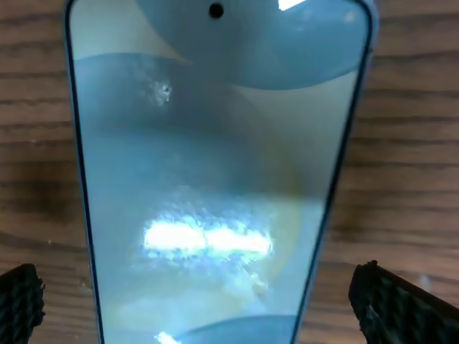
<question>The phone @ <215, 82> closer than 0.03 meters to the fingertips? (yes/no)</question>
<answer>No</answer>
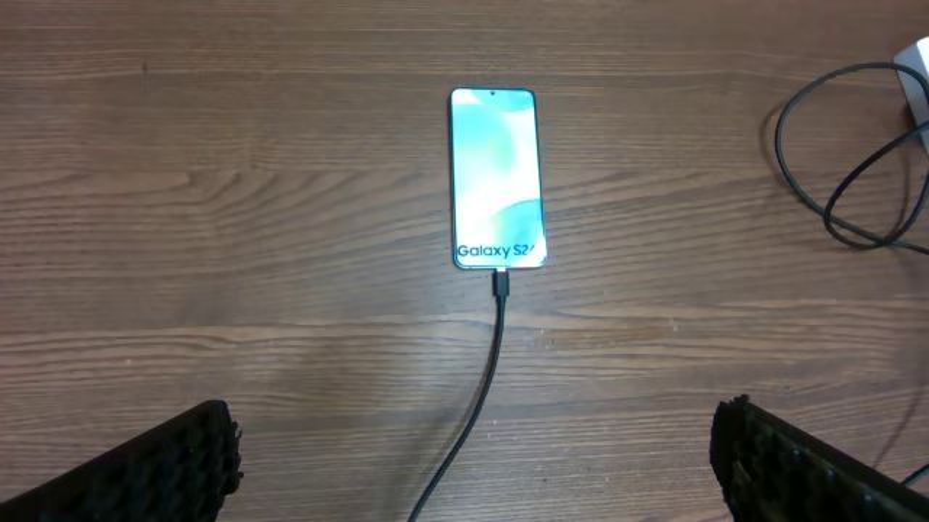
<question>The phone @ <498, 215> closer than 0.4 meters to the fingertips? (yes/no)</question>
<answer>Yes</answer>
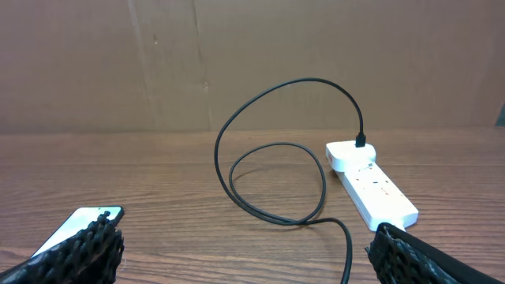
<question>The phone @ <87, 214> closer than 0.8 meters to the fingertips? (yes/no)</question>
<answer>Yes</answer>
